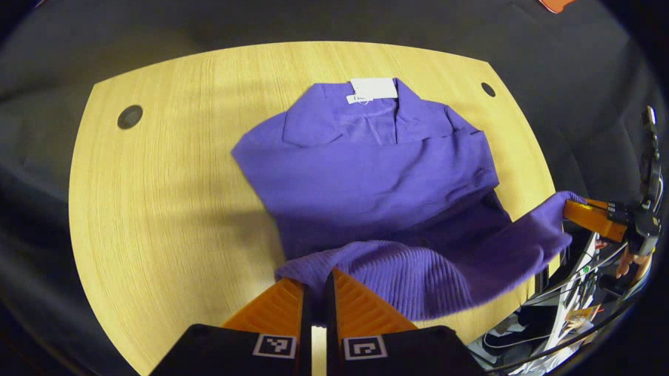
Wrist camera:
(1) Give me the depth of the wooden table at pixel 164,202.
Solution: Somewhere near 30.6cm.
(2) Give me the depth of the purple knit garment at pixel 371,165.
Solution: Somewhere near 38.1cm.
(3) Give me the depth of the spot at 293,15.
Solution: Somewhere near 31.8cm.
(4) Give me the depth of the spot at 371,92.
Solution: Somewhere near 40.7cm.
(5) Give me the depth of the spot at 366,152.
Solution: Somewhere near 38.7cm.
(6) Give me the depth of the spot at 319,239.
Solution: Somewhere near 32.7cm.
